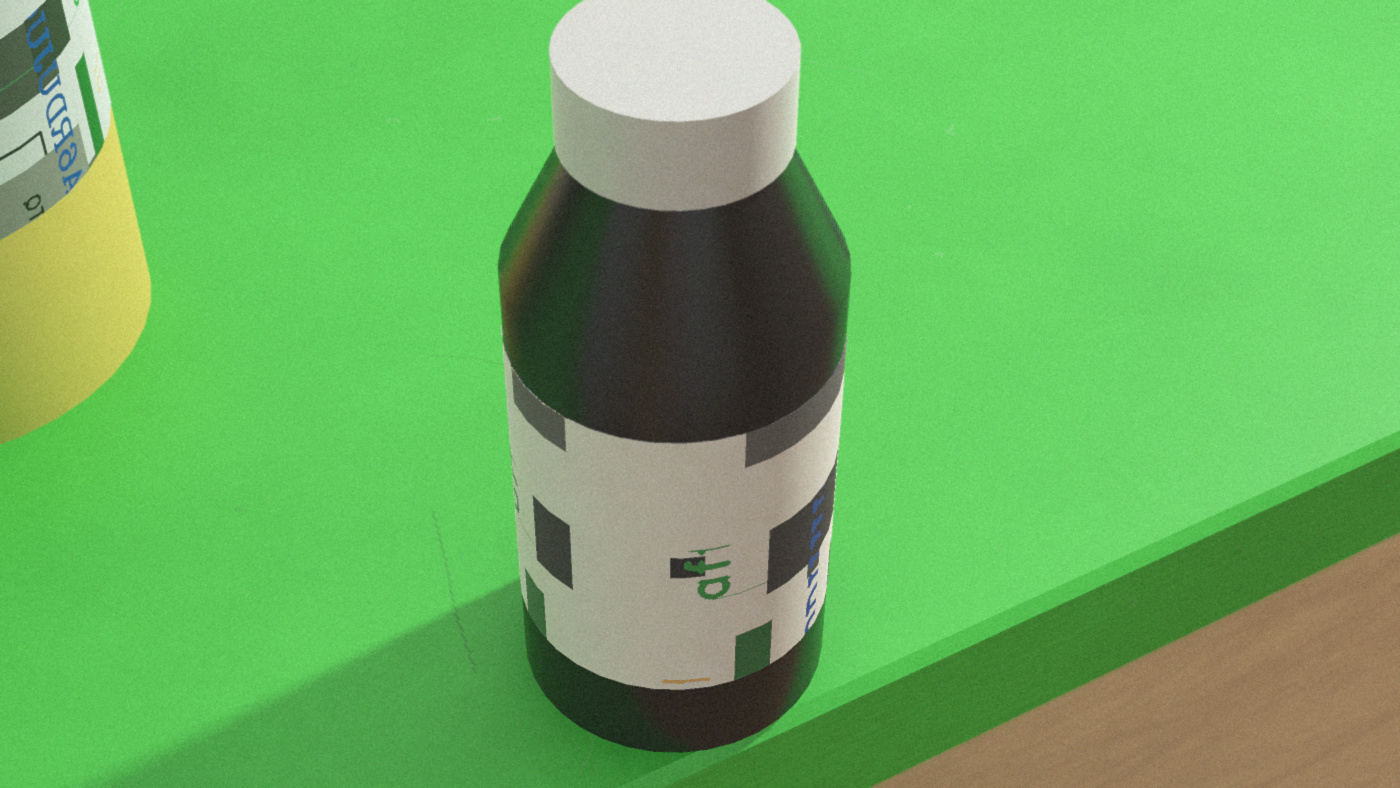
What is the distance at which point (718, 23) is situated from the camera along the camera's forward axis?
0.251 meters

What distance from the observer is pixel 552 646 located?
301 mm

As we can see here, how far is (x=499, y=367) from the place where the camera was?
365mm

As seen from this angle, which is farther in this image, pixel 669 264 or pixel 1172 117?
pixel 1172 117

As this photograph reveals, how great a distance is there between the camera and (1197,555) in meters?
0.343

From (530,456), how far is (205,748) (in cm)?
7.2

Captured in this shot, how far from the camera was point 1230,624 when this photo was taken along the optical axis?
1541 mm

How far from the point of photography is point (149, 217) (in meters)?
0.395

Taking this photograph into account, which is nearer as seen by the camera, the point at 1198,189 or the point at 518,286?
the point at 518,286

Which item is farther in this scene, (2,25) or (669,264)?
(2,25)

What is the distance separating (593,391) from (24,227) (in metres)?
0.121

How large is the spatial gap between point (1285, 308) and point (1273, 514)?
0.161ft

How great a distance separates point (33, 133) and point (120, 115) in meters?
0.097

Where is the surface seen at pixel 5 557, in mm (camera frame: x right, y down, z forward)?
(-111, 26, 332)

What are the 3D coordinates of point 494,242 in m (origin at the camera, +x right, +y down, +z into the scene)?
(-0.039, -0.029, 0.390)

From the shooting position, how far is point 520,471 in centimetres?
28.3

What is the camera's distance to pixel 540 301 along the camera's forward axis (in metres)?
0.258
